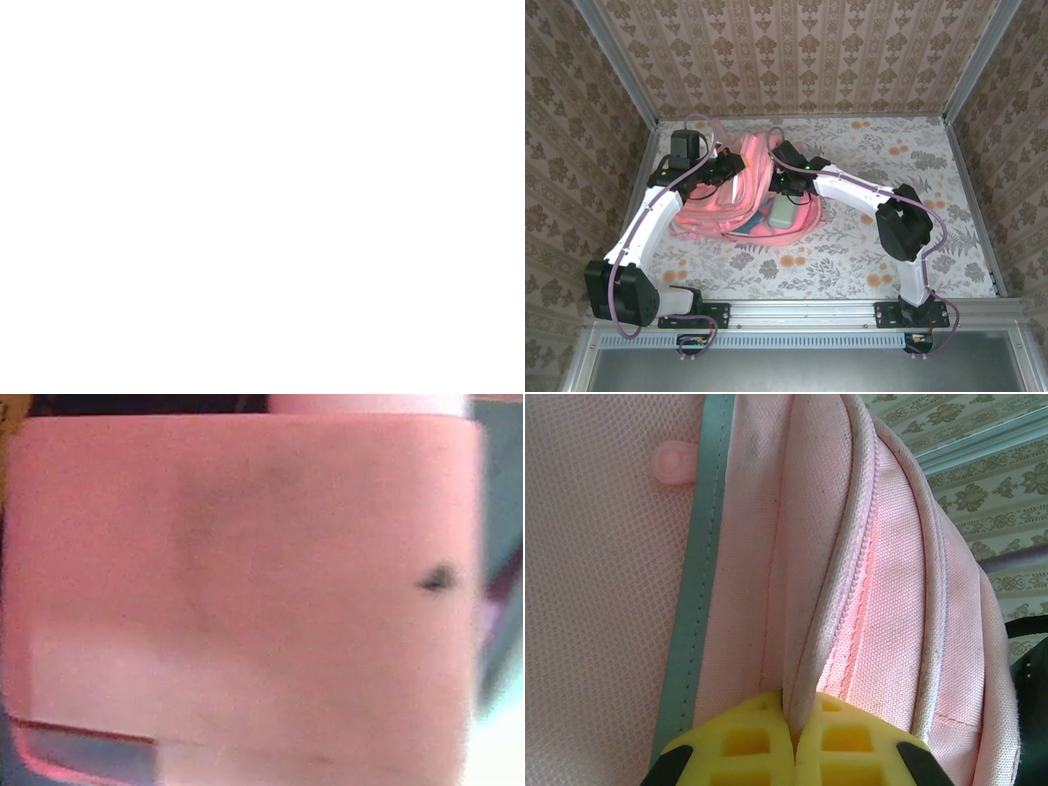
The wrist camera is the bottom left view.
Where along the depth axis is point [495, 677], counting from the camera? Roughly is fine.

13 centimetres

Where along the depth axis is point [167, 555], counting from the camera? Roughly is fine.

10 centimetres

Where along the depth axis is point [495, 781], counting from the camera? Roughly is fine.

13 centimetres

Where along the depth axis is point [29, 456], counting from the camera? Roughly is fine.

11 centimetres

